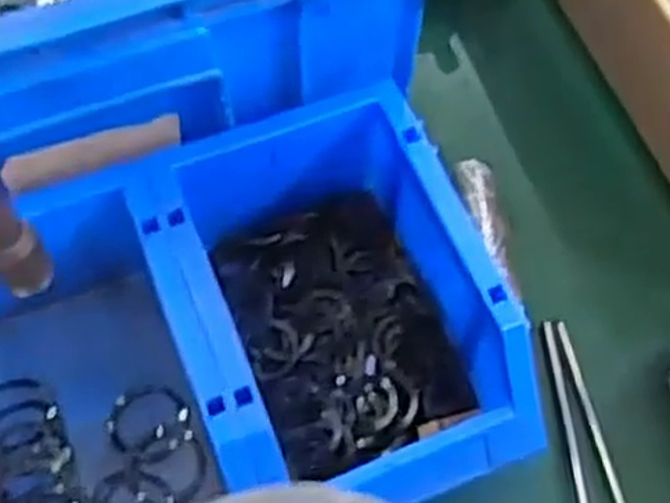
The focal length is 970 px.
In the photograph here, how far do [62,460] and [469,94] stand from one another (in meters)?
0.249

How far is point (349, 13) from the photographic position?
37.5 cm

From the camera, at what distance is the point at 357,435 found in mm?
386

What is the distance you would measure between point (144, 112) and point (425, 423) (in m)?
0.162

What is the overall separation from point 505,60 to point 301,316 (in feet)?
0.569

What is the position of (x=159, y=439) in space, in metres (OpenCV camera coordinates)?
(-0.069, 0.075, 0.397)

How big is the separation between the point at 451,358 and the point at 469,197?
0.070 m

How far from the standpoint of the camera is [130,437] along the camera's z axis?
397 millimetres

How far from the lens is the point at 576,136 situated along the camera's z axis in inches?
18.06

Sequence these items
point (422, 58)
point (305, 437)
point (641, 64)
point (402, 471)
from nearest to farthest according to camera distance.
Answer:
1. point (402, 471)
2. point (305, 437)
3. point (641, 64)
4. point (422, 58)

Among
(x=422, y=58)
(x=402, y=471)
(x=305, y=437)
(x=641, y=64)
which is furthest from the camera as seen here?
(x=422, y=58)

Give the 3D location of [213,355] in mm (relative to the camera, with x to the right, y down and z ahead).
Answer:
(-41, 35, 338)

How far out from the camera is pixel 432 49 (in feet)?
1.605

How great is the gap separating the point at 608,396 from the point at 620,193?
3.90 inches

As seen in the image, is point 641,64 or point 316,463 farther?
point 641,64

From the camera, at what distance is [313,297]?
41.5 centimetres

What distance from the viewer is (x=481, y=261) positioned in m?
0.353

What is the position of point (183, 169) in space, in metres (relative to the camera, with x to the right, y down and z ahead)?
(-0.059, -0.032, 0.379)

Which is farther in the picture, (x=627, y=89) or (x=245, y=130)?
(x=627, y=89)

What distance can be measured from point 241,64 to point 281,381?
12.8 centimetres

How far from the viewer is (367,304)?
0.415m

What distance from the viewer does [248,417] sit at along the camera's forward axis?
0.330 meters

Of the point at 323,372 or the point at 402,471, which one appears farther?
the point at 323,372
